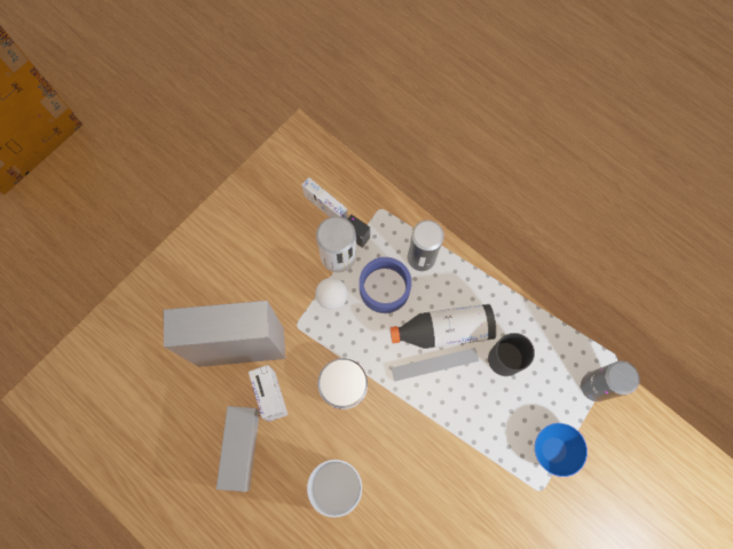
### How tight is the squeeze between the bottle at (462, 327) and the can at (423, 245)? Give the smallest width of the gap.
3.2 inches

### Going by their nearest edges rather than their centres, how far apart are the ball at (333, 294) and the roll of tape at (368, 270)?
0.9 inches

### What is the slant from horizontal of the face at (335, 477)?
0°

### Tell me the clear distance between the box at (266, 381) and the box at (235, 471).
0.4 inches

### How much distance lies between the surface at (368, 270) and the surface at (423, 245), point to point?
5.1 inches

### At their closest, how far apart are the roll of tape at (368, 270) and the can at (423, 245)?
0.7 inches

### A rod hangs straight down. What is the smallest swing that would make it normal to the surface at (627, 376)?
0°

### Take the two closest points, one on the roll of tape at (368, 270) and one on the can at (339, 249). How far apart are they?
1.0 inches

